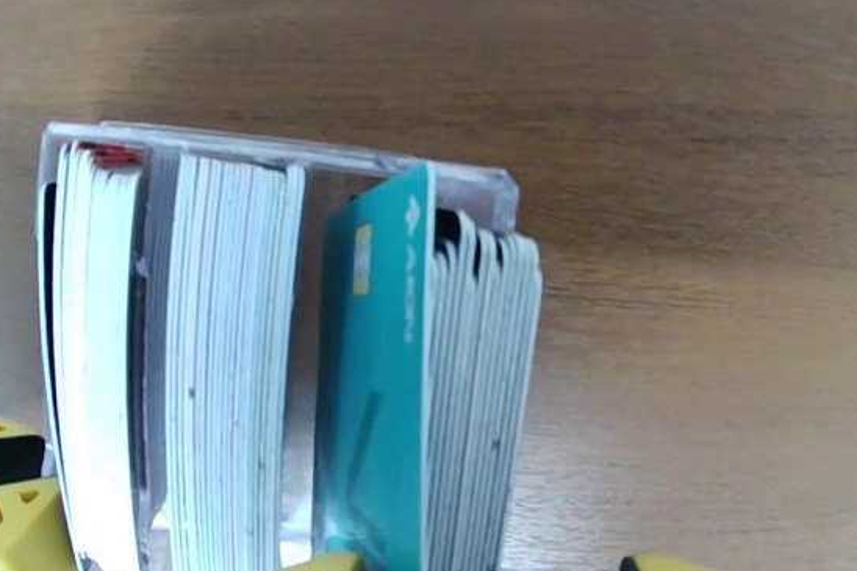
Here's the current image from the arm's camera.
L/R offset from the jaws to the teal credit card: 2.2 cm to the left.
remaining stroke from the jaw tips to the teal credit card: 2.2 cm.
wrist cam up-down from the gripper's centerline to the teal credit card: 4.3 cm up.
